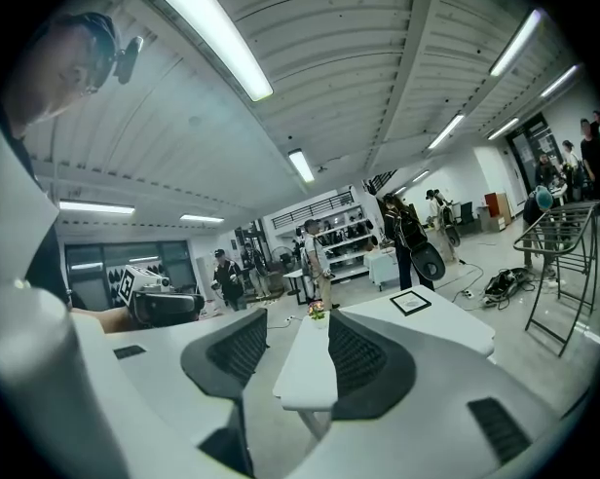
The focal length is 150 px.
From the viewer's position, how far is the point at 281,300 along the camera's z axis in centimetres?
389.5

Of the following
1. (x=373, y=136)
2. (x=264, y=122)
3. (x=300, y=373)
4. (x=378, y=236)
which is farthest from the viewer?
(x=378, y=236)

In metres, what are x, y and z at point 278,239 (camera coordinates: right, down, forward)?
(-0.746, 0.016, 4.983)

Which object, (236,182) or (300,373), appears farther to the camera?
(236,182)

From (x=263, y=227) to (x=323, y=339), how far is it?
478.4cm

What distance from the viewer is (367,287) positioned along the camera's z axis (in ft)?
9.588

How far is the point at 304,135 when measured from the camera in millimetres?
2161

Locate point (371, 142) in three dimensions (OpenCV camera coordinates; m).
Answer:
(1.583, -2.148, 2.739)

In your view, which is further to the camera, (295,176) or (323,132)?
(295,176)

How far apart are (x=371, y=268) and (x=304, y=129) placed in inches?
103.25

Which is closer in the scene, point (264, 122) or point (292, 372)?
point (292, 372)

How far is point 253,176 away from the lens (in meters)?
2.941

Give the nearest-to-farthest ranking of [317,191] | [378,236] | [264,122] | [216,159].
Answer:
[264,122]
[216,159]
[378,236]
[317,191]

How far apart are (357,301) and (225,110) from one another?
347.7 centimetres

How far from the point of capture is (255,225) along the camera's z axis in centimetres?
509.2

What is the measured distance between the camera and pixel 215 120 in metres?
1.341

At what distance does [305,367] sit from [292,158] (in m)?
2.399

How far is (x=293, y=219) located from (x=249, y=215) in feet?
4.800

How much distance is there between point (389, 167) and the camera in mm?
3932

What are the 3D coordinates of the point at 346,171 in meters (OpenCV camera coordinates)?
(1.359, -1.993, 4.015)

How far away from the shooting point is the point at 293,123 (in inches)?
71.51

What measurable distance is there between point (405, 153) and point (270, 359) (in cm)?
576.0

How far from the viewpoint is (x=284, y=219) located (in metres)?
4.988
